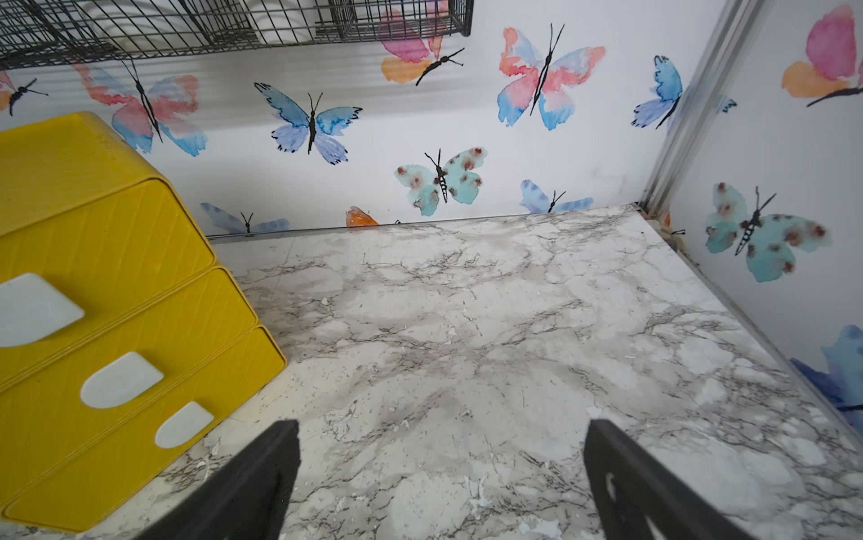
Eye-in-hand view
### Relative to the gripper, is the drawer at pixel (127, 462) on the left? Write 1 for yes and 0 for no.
1

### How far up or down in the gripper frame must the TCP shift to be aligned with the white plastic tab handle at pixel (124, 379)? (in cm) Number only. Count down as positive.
7.2

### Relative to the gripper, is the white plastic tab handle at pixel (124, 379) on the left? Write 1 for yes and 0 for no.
1

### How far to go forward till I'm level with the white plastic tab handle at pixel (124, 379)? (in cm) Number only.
9.3

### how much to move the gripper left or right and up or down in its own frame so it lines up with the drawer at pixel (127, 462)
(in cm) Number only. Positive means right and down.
[-25.3, 15.6]

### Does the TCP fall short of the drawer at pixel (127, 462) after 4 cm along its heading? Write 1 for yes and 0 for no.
1

